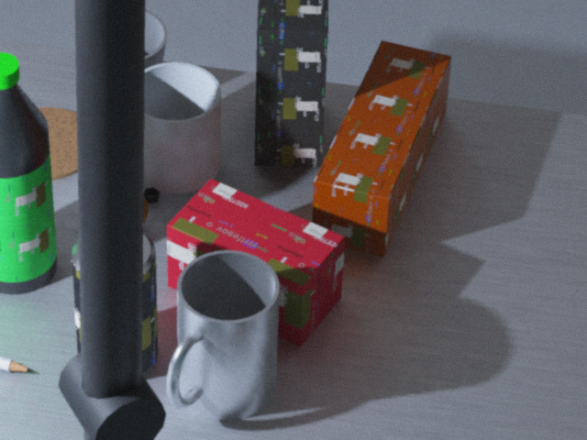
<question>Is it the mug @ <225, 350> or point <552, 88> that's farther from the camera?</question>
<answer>I think point <552, 88>.</answer>
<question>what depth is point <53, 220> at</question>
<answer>185 cm or so.</answer>
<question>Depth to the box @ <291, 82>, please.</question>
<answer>192 cm, roughly.</answer>
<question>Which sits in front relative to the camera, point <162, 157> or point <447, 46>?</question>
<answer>Point <162, 157> is nearer.</answer>
